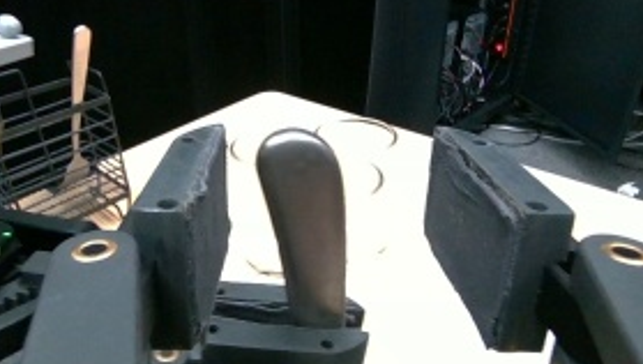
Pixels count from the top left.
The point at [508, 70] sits 1986 mm from the camera.
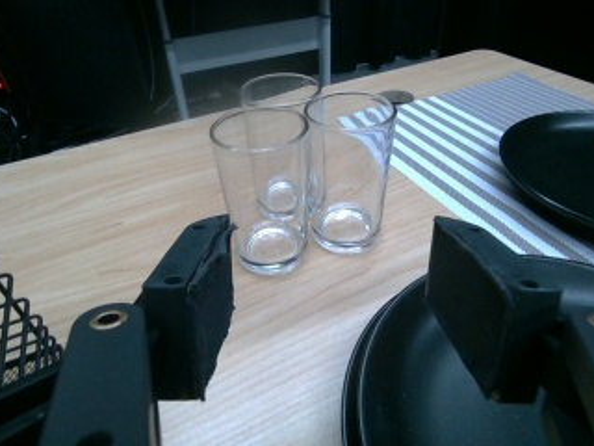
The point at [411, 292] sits 243 mm from the camera.
